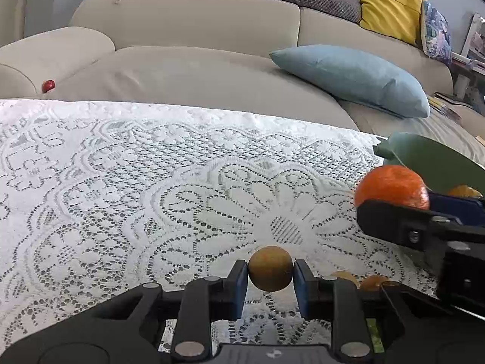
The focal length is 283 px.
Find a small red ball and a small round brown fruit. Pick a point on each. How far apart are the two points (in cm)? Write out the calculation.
Small red ball: at (49, 86), depth: about 45.2 cm
Small round brown fruit: at (270, 268), depth: about 14.3 cm
Gap across the image: about 58.9 cm
Depth gap = 45.2 - 14.3 = 30.9 cm
Total distance = sqrt(gap across the image^2 + depth gap^2) = sqrt(58.9^2 + 30.9^2) = 66.5 cm
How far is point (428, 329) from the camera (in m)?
0.060
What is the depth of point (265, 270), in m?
0.143
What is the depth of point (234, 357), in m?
0.058
